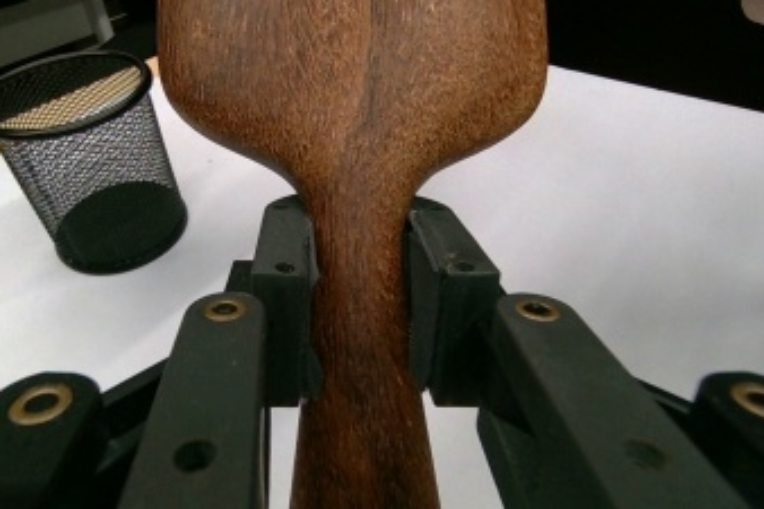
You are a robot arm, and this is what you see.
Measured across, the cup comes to 74 mm.
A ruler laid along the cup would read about 126 mm.
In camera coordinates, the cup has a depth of 291 mm.
